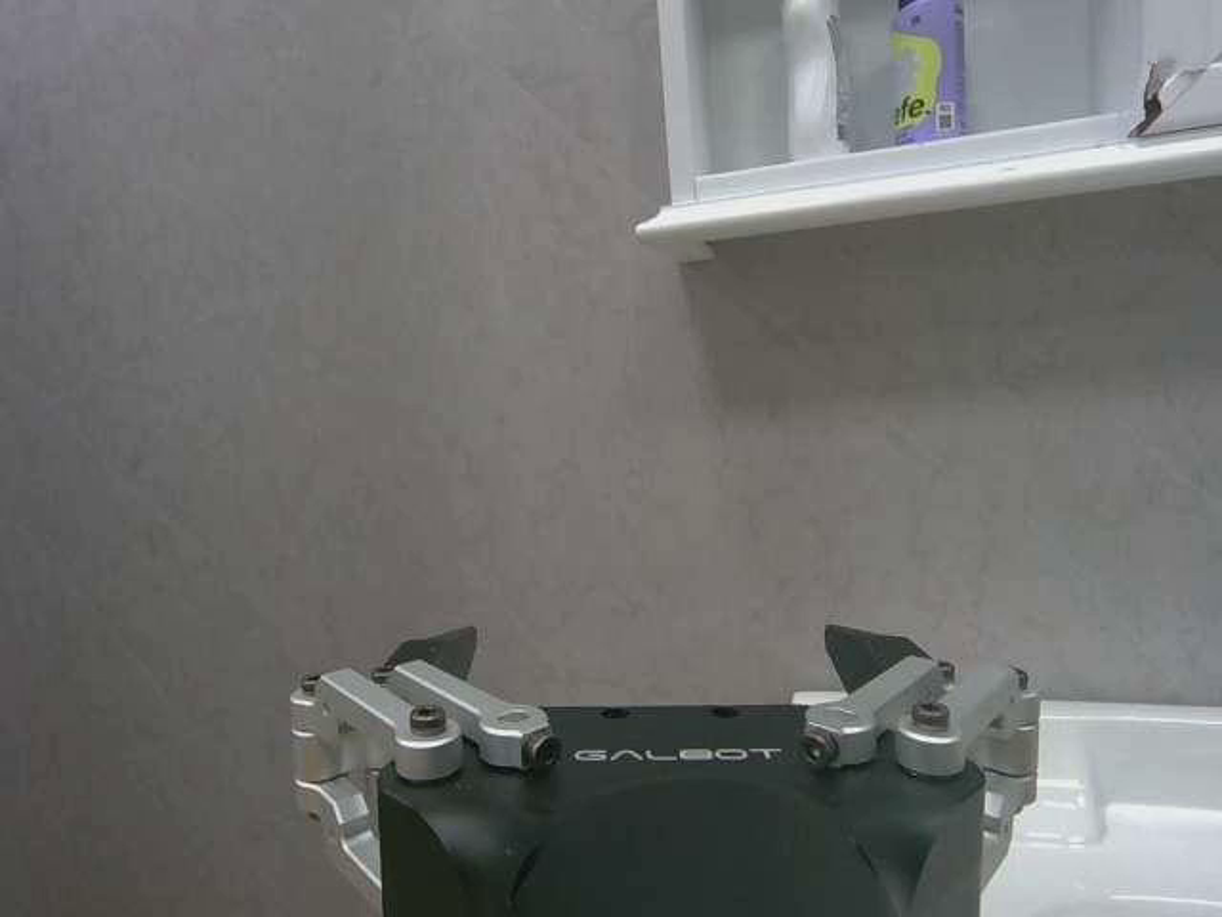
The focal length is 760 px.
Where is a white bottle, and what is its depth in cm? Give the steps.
Pixel: (825, 128)
Endpoints: (789, 80), (841, 77)
Apparent size = sqrt((841 - 789)**2 + (80 - 77)**2) = 52 px
True size ~ 3.4 cm
Depth = focal length * true size / apparent size = 760 * 3.4 / 52 = 49.7 cm
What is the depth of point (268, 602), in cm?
80.3
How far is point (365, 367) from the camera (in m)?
0.72
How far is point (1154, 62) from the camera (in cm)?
41.4
